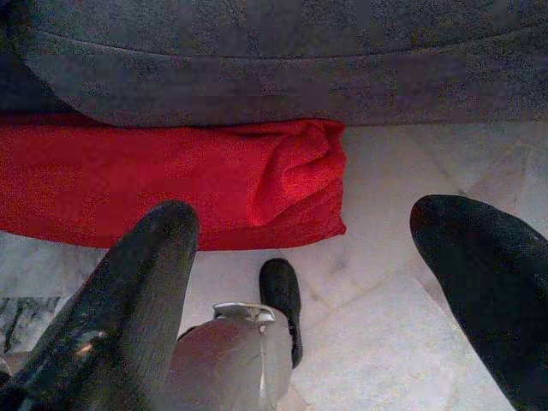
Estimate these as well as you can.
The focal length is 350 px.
Please report the distance between the lens and the floor seen at <402, 326>.
=> approximately 59.6 centimeters
I'd like to know the distance between the red pillow seen at <163, 180> and the floor seen at <402, 326>.
=> approximately 47.4 centimeters
As seen in the photo, which lies farther from the camera: pixel <187, 240> or the red pillow seen at <163, 180>?
=> the red pillow seen at <163, 180>
Does the camera see pixel <126, 163> from a shorter distance than pixel <298, 315>? Answer yes or no.
=> yes
